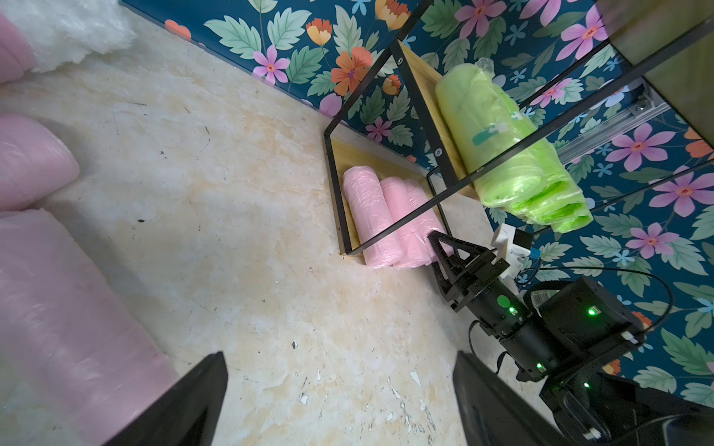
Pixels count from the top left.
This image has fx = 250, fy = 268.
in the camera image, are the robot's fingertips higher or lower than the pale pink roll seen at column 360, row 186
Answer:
Lower.
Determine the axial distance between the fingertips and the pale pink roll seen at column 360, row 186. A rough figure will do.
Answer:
0.27 metres.
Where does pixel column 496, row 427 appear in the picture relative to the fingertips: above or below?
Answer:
Below.
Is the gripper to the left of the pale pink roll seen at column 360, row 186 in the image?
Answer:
Yes.
